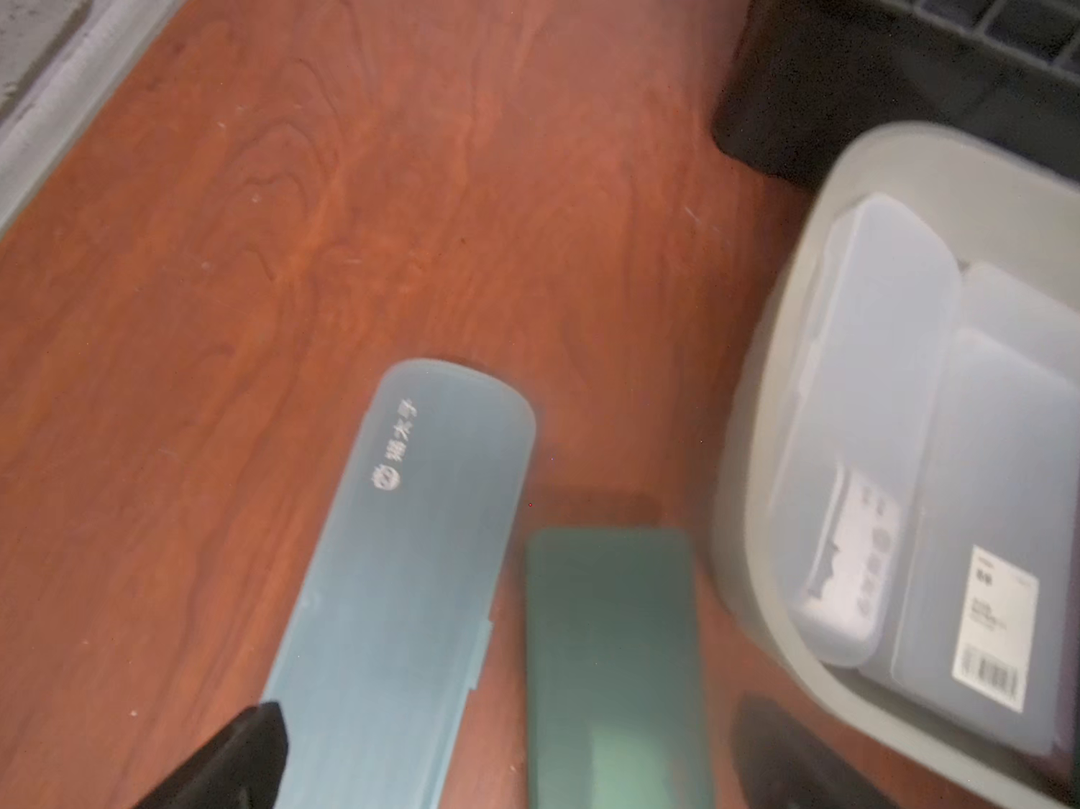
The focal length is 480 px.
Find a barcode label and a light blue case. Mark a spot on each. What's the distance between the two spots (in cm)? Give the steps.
Barcode label: pixel (991, 648), depth ≈ 20.5 cm
Light blue case: pixel (382, 651), depth ≈ 19.1 cm
Offset in the image plane ≈ 25.5 cm
Depth offset = 20.5 - 19.1 = 1.4 cm
Straight-line distance = sqrt(offset in the image plane^2 + depth offset^2) = sqrt(25.5^2 + 1.4^2) = 25.5 cm
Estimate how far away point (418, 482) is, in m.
0.207
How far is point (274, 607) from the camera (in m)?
0.207
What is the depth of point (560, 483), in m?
0.232
